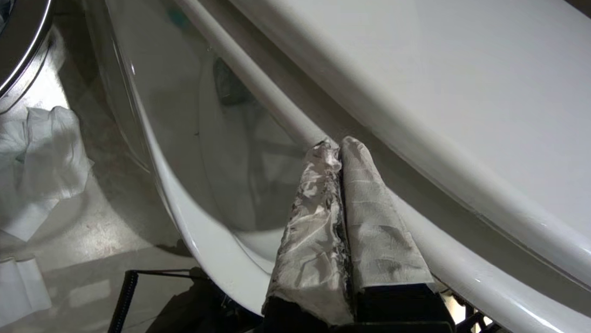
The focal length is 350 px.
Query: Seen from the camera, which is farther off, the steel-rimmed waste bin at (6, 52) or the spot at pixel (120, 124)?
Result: It would be the spot at pixel (120, 124).
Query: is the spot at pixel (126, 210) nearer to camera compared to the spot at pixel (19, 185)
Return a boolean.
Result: false
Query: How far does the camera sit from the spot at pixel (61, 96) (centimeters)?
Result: Looks like 63.0 cm.
